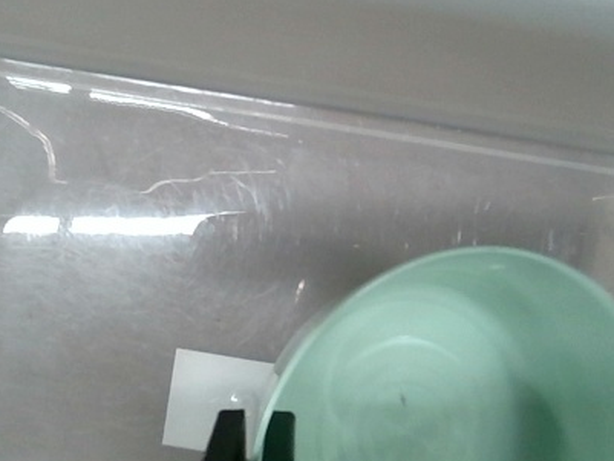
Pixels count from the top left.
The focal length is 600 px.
What's the extra depth of point <212, 363> beyond point <611, 423>? Tell me briefly.
Close to 4.2 centimeters.
Give me the range from the camera to the bowl located at <486, 409>. Answer in a sentence. (Use 'absent' if it's out of view.)
I'd say 19.6 centimeters.
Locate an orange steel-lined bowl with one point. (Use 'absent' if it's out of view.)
absent
Can you tell me which is farther away, point <209, 296> or point <86, 40>? Answer in a sentence.
The more distant is point <209, 296>.
